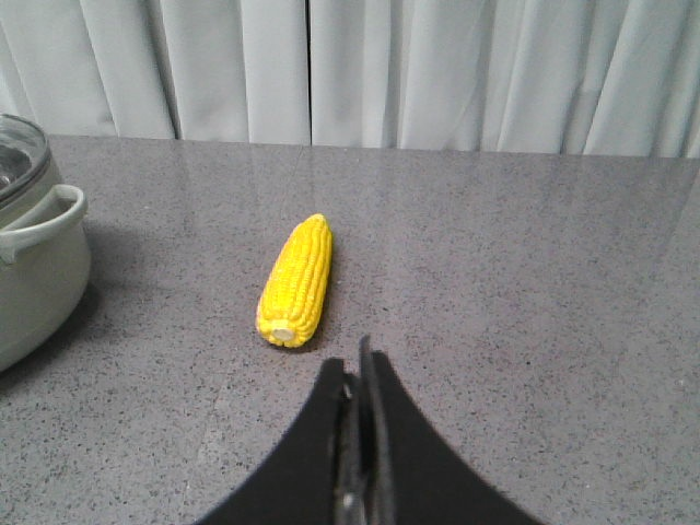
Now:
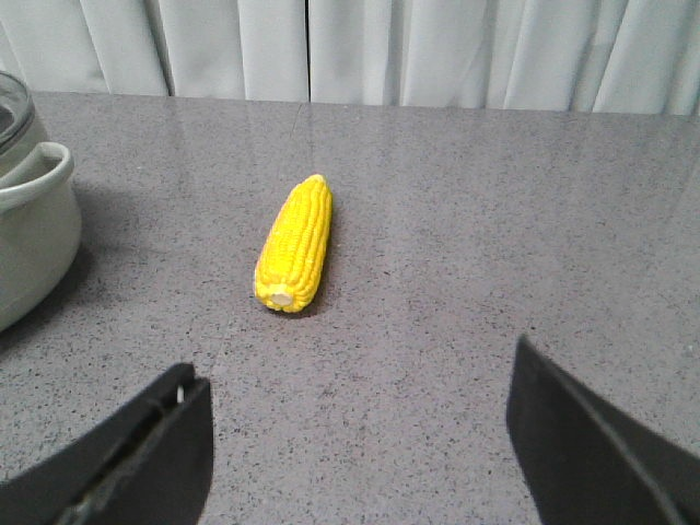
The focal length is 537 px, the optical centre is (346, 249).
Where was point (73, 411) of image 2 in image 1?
[79, 445]
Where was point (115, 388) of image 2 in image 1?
[120, 422]
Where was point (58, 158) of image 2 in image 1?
[73, 199]
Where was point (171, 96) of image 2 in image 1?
[177, 140]
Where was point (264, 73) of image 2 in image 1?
[267, 118]
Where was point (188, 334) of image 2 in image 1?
[192, 369]
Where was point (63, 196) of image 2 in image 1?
[76, 235]
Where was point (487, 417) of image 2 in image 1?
[484, 450]
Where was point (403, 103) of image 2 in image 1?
[400, 146]
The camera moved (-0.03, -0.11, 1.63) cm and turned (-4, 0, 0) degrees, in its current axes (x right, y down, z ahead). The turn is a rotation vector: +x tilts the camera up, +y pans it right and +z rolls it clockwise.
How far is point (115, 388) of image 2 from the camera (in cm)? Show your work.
Same point in image 1: (120, 422)
Lens distortion: small
Without the rotation = (120, 422) rotated by (4, 0, 0) degrees = (124, 381)
Disparity in x = 124 - 115 = 9 px, too small to triangulate
Depth by eye: about 37.0 cm
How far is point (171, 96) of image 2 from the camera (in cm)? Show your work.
Same point in image 1: (177, 140)
Lens distortion: small
Without the rotation = (177, 140) rotated by (4, 0, 0) degrees = (174, 100)
Disparity in y = 100 - 96 = 4 px, too small to triangulate
Depth by eye: about 76.0 cm
